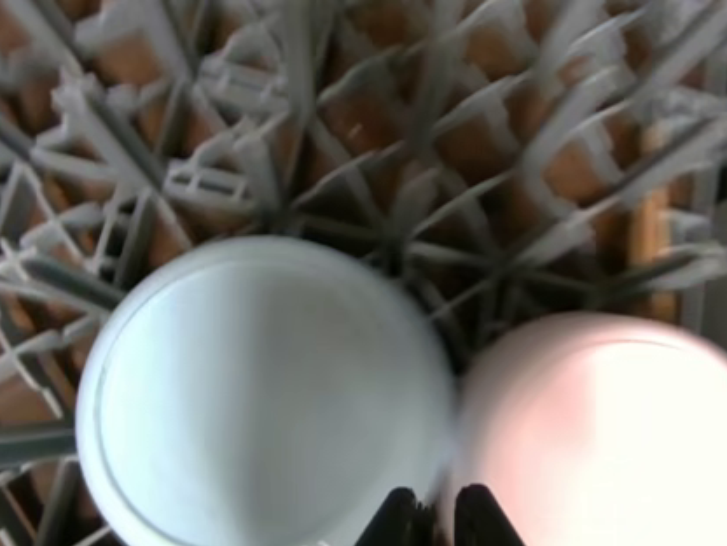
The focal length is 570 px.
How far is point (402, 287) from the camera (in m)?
0.253
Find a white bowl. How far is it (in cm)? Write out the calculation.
Pixel: (266, 412)
Opposite edges: (116, 531), (398, 291)
Size in pixels = √((398 - 116)² + (531 - 291)²) = 370 px
Actual size ≈ 9.6 cm
Distance = focal length · actual size / size in pixels = 570 · 9.6 / 370 = 14.8 cm
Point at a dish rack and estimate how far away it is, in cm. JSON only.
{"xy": [103, 133], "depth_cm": 18.1}
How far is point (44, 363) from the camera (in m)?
0.223
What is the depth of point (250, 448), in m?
0.149
